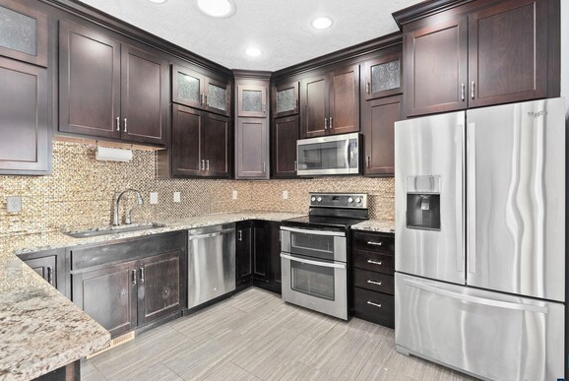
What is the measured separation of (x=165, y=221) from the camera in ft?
9.90

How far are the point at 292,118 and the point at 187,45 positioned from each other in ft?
4.41

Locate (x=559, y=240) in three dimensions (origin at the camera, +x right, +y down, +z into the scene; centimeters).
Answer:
(154, 28, 157)

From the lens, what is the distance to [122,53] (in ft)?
7.91

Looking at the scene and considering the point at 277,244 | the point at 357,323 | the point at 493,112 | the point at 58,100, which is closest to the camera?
the point at 493,112

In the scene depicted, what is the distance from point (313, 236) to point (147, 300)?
1.57 m

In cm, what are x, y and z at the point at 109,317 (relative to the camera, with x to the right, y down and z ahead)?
(-134, 97, 218)

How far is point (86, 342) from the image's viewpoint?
26.7 inches

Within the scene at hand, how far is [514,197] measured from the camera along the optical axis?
5.49 feet

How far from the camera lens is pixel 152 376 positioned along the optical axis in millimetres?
1925

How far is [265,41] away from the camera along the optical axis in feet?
8.82

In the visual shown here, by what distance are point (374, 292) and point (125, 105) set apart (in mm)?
2751

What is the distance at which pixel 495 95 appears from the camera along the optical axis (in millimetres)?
1909

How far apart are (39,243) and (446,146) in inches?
109

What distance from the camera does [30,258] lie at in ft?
5.77

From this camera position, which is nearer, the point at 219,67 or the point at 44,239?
the point at 44,239

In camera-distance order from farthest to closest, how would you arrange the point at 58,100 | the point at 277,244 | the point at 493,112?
the point at 277,244
the point at 58,100
the point at 493,112

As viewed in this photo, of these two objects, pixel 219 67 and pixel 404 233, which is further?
pixel 219 67

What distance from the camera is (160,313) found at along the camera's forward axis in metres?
2.50

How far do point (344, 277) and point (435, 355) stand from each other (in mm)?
873

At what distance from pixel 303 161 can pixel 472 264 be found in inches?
73.4

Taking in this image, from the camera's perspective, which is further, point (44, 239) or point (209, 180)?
point (209, 180)

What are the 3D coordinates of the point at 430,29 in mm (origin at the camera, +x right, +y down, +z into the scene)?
(1137, -1257, 2142)
